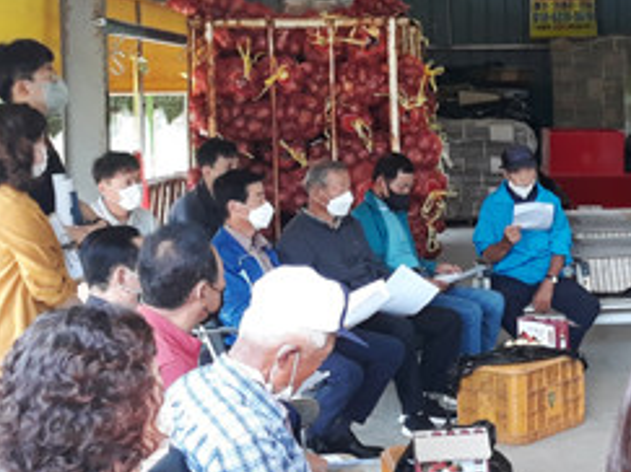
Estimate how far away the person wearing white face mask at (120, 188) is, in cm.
569.9
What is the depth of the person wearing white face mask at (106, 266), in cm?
415.8
